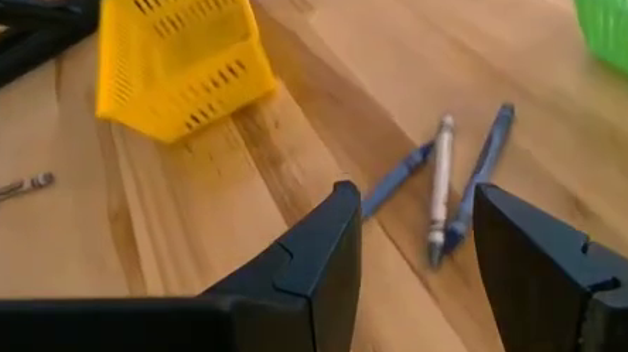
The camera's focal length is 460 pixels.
| EE vertical move in image to aim at the blue-grey crayon located at [458, 228] | down |
| side offset the blue-grey crayon located at [458, 228] | right: 3 cm |
| depth to the blue-grey crayon located at [458, 228] | 23 cm |
